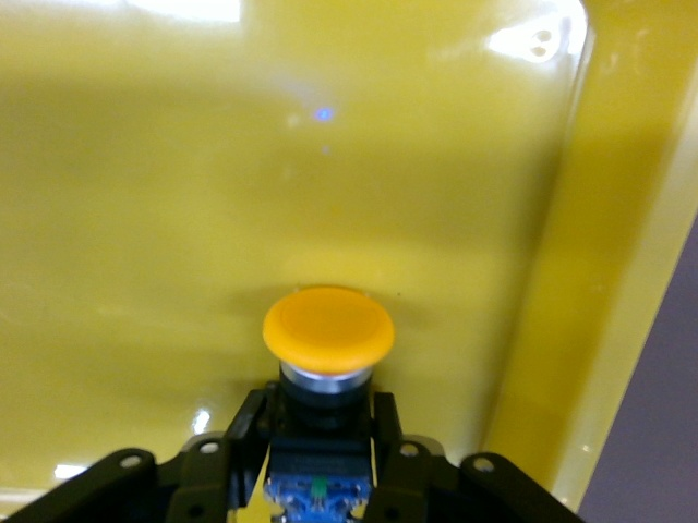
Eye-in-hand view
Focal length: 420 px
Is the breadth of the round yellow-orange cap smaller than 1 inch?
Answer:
No.
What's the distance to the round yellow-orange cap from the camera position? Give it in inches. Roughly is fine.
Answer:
5 inches.
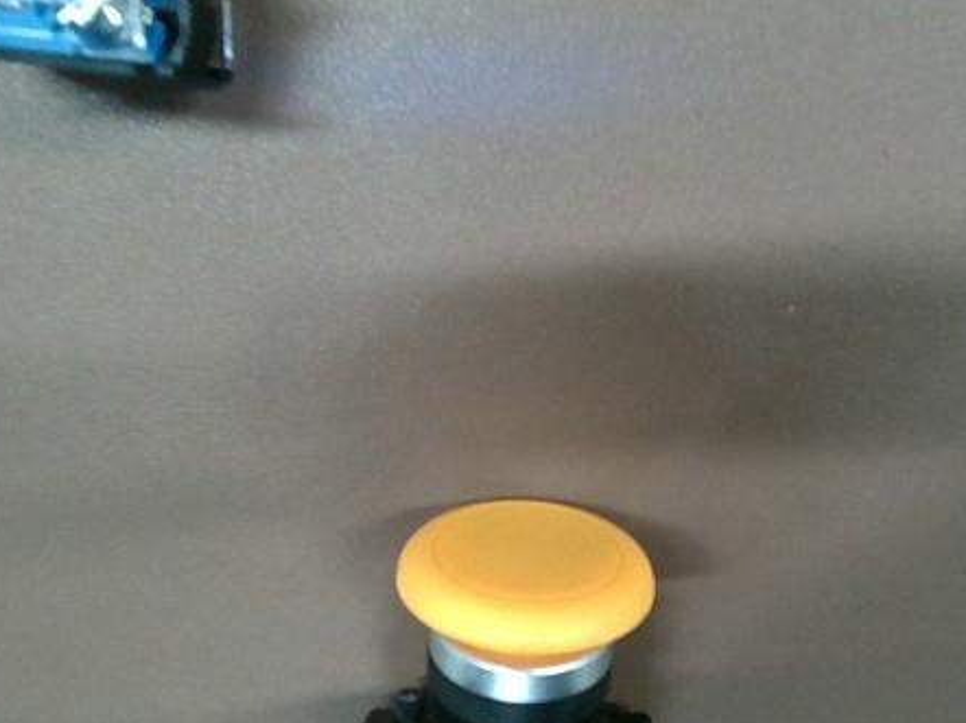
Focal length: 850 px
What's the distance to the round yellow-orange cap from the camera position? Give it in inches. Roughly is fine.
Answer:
5 inches.
